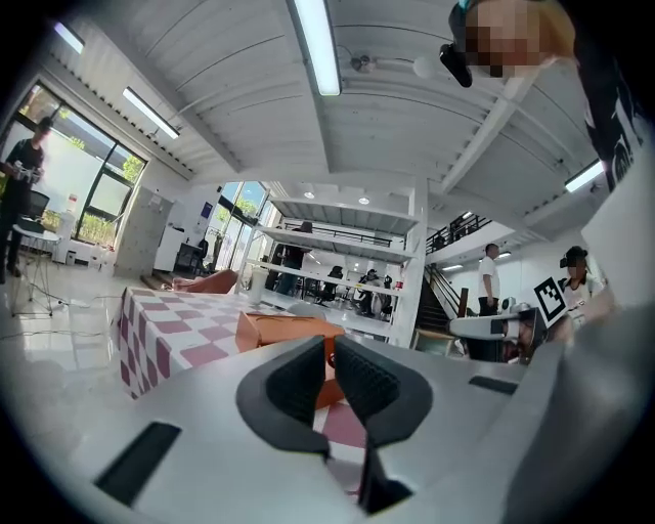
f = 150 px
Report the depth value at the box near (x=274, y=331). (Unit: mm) 306 mm.
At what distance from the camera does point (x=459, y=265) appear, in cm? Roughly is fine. 516 cm.
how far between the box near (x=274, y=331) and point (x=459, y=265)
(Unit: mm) 7283 mm.
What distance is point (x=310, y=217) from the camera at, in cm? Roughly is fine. 227 cm.
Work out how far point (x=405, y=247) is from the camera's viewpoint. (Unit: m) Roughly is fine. 2.10 m.
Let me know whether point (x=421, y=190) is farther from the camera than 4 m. No.
